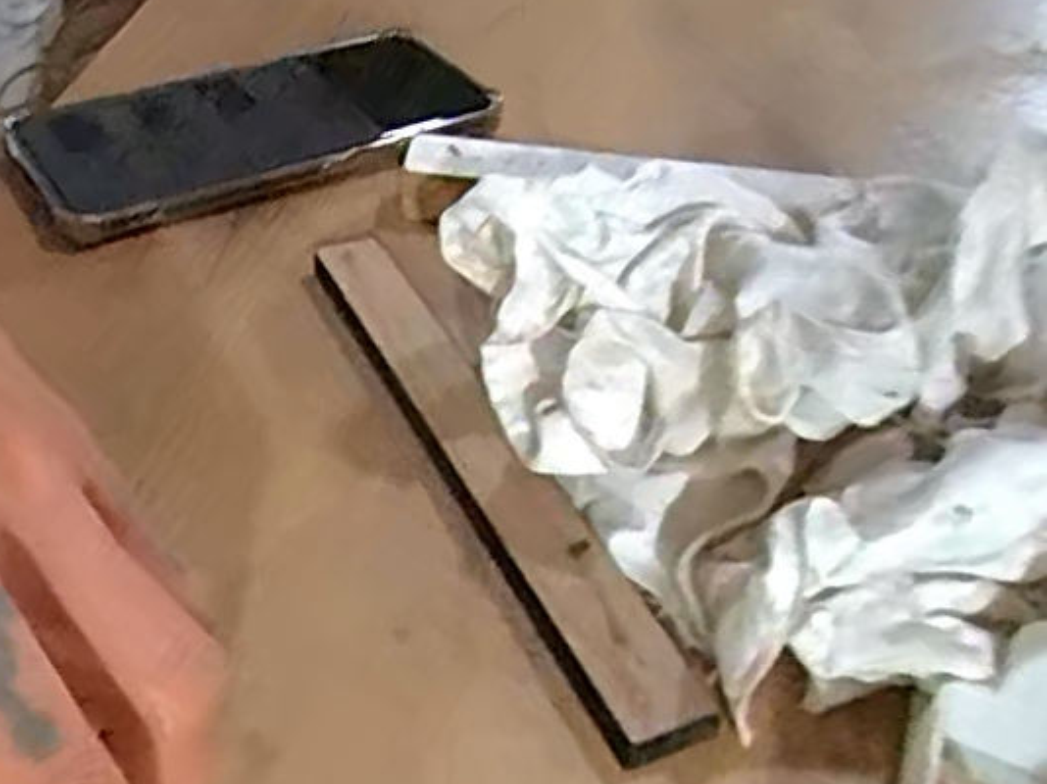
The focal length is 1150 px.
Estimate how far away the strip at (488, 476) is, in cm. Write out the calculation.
Endpoints: (357, 239), (680, 751)
Physical span: about 14.8 cm
Apparent span = sqrt((680 - 357)^2 + (751 - 239)^2) = 605 px
Distance = focal length * physical span / apparent span = 1150 * 14.8 / 605 = 28.1 cm
